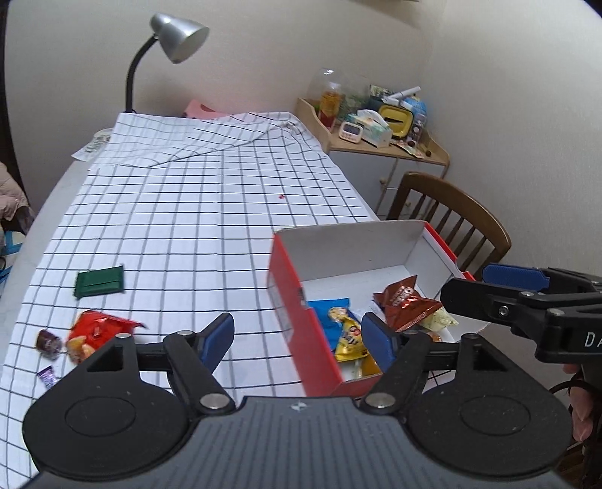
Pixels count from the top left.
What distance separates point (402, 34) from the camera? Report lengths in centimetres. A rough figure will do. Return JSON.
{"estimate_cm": 91}

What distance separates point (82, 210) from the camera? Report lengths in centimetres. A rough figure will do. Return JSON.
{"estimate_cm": 47}

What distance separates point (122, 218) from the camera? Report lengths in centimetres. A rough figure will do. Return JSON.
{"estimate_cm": 48}

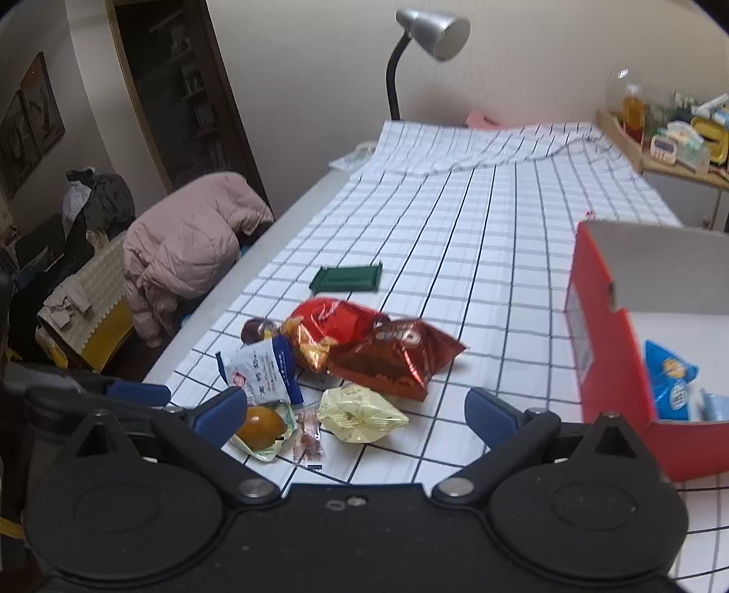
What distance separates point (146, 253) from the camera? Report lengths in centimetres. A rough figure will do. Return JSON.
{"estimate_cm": 95}

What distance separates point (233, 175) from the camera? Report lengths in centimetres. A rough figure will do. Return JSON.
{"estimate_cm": 106}

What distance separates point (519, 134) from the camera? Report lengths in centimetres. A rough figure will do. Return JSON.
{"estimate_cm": 75}

